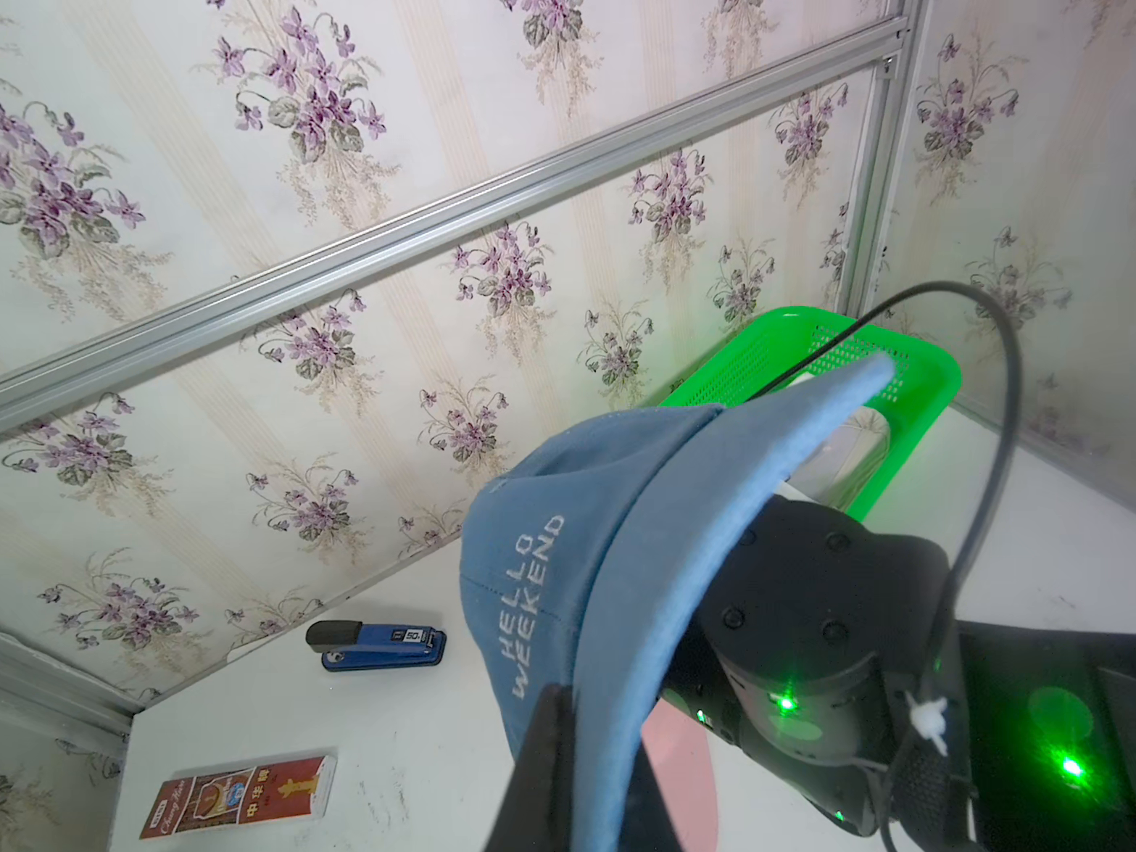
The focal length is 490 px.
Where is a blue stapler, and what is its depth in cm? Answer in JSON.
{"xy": [351, 644], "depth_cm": 55.8}
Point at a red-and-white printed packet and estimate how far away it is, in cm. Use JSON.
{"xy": [284, 790], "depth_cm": 49.9}
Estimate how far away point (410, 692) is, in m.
0.557
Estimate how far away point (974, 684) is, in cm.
14.2
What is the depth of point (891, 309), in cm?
81.1
